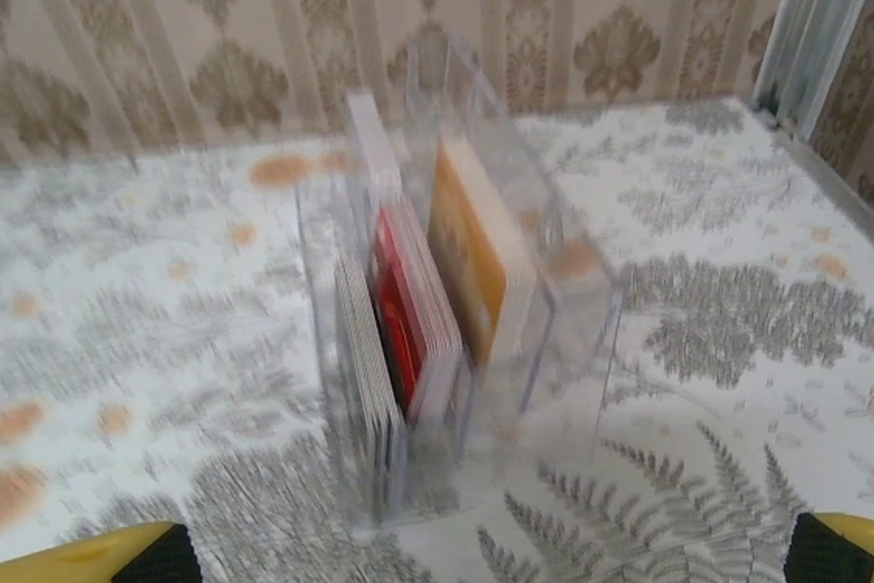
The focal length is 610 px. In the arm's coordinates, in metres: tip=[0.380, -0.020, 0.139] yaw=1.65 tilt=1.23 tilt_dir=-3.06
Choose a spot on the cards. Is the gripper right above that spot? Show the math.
Cards: at (400, 331)
Where the gripper would land: below the picture
Error right in the picture ≈ -0.031 m
Error up in the picture ≈ 0.110 m
Picture right, in the arm's axes = (cos(yaw), sin(yaw)) = (cos(1.65), sin(1.65)) = (-0.079, 0.997)
Picture up, in the arm's axes = (-sin(yaw), cos(yaw)) = (-0.997, -0.079)
Move = error right × picture right + error up × picture up = -0.031 × (-0.079, 0.997) + 0.110 × (-0.997, -0.079) = (-0.107, -0.040) m
Goal = tip + move = (0.380, -0.020) + (-0.107, -0.040) = (0.273, -0.060) m
Distance to move = √((-0.107)² + (-0.040)²) = 0.114 m
Lined up (within 0.02 m)? 0.114 ≥ 0.02, so no
